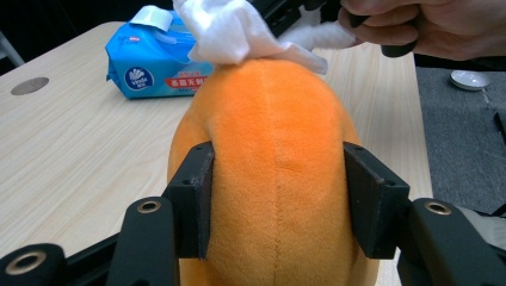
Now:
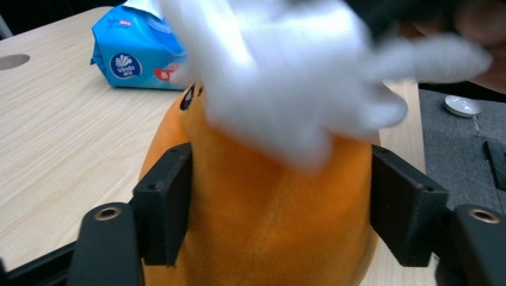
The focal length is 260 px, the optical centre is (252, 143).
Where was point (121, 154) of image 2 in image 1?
[145, 159]
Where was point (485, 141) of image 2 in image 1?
[496, 112]
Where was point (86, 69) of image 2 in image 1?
[101, 85]
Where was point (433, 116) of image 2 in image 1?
[440, 93]
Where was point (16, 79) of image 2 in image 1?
[40, 101]
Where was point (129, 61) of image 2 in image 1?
[141, 73]
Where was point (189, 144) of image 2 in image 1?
[210, 142]
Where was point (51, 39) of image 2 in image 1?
[65, 60]
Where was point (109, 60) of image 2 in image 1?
[123, 74]
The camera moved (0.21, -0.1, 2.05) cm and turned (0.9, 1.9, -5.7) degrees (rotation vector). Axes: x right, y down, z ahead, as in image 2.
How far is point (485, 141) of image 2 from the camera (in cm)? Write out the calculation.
Same point in image 1: (496, 112)
Lens distortion: small
Without the rotation = (496, 112) rotated by (-0.9, -1.9, 5.7) degrees = (482, 140)
Parallax in x = 482 − 485 = -3 px, too small to triangulate
Depth ≈ 117.1 cm
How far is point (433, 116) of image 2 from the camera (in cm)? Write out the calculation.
Same point in image 1: (440, 93)
Lens distortion: small
Without the rotation = (440, 93) rotated by (-0.9, -1.9, 5.7) degrees = (430, 116)
Parallax in x = 430 − 433 = -3 px, too small to triangulate
Depth ≈ 130.2 cm
